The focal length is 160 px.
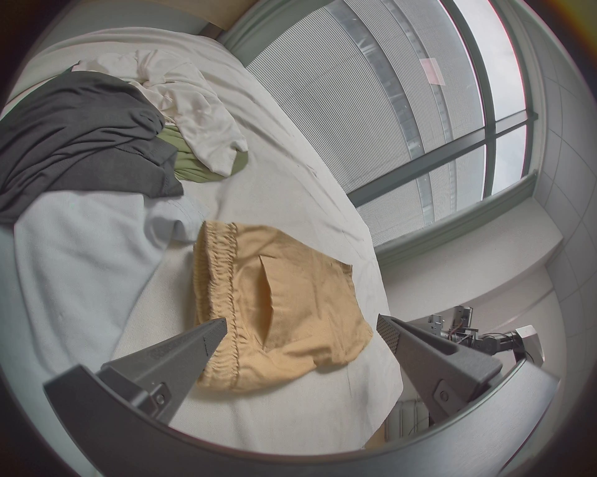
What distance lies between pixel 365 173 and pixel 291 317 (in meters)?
1.416

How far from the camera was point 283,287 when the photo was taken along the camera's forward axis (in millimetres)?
205

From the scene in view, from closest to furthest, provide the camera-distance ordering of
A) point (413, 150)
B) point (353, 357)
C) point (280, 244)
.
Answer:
point (280, 244) < point (353, 357) < point (413, 150)

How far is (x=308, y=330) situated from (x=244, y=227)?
197 millimetres

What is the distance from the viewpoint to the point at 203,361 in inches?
2.50

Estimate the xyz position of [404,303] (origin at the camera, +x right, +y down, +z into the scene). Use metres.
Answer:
(1.260, 0.765, 1.618)

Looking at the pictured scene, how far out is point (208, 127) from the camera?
0.207 metres

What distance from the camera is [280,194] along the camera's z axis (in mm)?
374

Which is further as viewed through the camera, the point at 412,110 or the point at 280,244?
the point at 412,110

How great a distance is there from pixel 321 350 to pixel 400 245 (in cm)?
176.7

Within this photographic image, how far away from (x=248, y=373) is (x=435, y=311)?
2134 mm

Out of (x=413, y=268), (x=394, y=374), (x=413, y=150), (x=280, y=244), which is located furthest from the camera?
(x=413, y=268)

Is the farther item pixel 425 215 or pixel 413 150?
pixel 425 215

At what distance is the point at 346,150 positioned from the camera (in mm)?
1154

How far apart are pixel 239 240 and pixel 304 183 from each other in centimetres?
41.1

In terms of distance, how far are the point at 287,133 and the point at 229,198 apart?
0.564m

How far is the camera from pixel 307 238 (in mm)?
397

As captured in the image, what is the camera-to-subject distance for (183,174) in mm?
183

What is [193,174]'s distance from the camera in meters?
0.195

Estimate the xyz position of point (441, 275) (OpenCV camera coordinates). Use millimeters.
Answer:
(1655, 424, 1458)

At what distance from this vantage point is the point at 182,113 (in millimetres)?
170

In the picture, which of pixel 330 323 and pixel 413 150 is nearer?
pixel 330 323

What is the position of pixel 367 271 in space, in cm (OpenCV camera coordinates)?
(35.7, 17.0, 78.5)
